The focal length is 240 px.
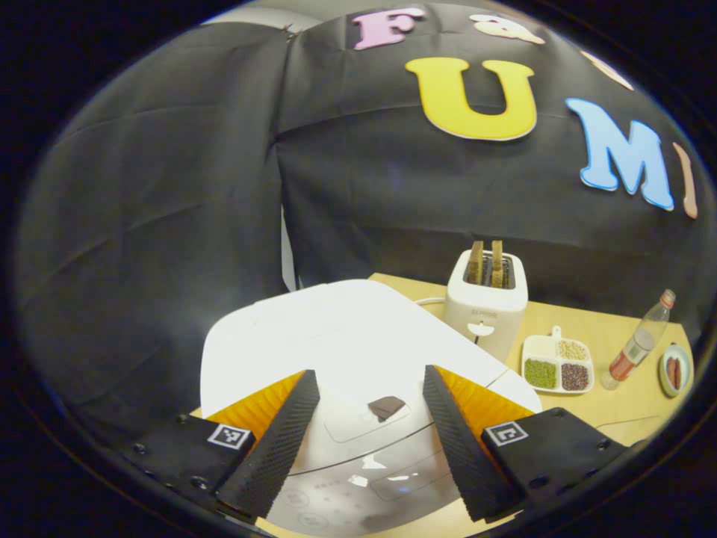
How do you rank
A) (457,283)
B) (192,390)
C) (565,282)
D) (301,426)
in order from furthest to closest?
(192,390), (565,282), (457,283), (301,426)

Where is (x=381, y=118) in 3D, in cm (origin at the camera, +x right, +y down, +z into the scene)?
(5.5, -46.6, 52.7)

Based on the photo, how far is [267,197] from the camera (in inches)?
30.68

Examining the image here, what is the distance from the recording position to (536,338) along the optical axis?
0.36 m

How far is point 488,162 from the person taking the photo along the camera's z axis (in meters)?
0.46

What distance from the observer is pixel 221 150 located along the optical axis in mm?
578

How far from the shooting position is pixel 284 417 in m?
0.09

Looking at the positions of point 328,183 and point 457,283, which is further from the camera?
point 328,183

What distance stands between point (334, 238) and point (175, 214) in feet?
1.73

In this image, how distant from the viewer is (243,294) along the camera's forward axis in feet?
2.61

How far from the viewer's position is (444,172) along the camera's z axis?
1.737 feet

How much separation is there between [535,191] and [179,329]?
43.79 inches

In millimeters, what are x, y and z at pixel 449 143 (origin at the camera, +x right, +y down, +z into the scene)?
(220, -355, 485)

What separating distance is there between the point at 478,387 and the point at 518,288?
24.6cm

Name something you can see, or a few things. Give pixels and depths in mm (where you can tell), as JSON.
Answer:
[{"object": "toaster", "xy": [487, 302], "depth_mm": 278}, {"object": "white rice cooker", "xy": [340, 351]}]

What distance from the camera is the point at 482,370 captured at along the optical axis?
14.8cm

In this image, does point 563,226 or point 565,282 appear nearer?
point 563,226

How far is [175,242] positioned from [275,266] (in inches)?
16.21
